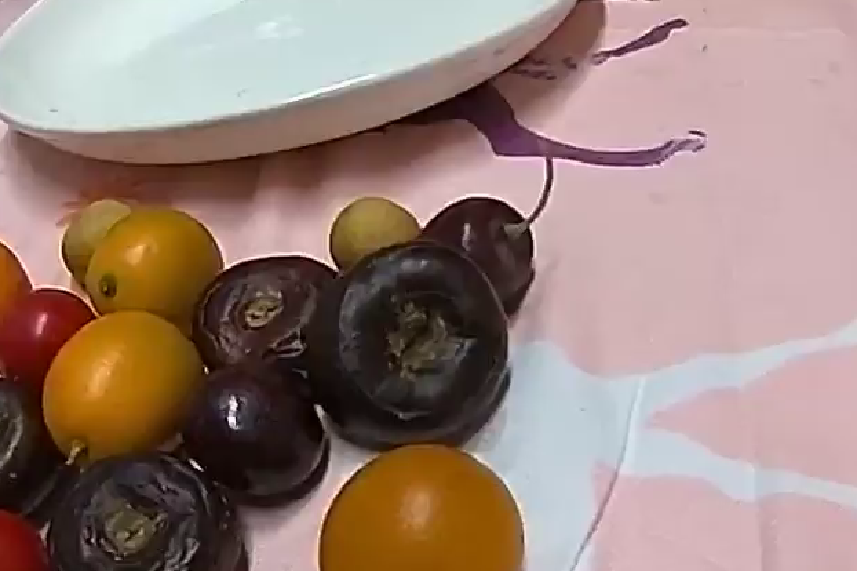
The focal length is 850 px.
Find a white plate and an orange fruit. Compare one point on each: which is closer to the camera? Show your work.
White plate: at (303, 15), depth: about 34.8 cm
Orange fruit: at (418, 552), depth: about 13.6 cm
Depths: 13.6 < 34.8
Closer: orange fruit
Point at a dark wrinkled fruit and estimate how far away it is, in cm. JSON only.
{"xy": [142, 539], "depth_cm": 16.4}
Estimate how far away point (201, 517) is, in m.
0.164
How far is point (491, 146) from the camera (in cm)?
25.5
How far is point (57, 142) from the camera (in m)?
0.264
